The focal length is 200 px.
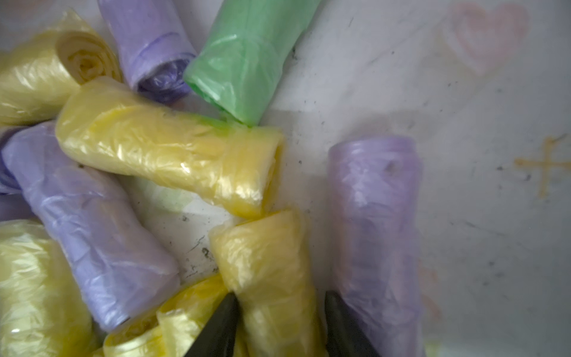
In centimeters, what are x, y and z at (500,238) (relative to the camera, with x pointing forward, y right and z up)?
(9.9, 10.9, -2.4)

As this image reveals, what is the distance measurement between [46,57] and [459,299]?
23.1 cm

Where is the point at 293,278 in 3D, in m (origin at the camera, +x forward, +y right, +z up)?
(0.084, 0.005, -0.036)

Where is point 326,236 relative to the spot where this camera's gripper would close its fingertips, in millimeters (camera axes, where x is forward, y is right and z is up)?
(15, 25, 25)

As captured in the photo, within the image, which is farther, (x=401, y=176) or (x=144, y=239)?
(x=144, y=239)

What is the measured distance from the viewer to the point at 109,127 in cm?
9.0

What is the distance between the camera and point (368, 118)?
10.5 cm

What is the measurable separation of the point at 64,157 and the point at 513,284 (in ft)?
0.767

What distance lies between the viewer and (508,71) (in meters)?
0.096

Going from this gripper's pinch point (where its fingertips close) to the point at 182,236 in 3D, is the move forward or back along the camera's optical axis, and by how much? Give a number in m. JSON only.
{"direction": "forward", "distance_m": 0.027}

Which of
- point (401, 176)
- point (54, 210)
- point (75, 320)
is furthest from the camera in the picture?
point (75, 320)

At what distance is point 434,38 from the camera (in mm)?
100

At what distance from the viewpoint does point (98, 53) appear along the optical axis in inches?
4.43

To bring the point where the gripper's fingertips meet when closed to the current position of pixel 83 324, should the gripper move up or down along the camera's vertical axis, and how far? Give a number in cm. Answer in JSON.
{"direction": "down", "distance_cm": 2.8}

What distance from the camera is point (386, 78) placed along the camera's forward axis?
0.340 feet

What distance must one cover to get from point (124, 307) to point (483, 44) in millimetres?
207

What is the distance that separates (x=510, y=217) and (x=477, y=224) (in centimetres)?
1.5

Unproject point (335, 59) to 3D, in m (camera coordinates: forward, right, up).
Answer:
(0.106, 0.030, 0.063)

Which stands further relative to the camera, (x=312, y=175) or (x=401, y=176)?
(x=312, y=175)

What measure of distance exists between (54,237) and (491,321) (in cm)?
22.2

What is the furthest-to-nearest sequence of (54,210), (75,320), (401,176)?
(75,320) > (54,210) > (401,176)

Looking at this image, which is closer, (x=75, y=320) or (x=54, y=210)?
(x=54, y=210)

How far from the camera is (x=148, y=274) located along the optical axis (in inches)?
3.83

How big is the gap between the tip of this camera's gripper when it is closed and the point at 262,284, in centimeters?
2.0

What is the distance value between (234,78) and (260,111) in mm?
17

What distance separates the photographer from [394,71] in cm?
10.3

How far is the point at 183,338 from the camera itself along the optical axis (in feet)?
0.275
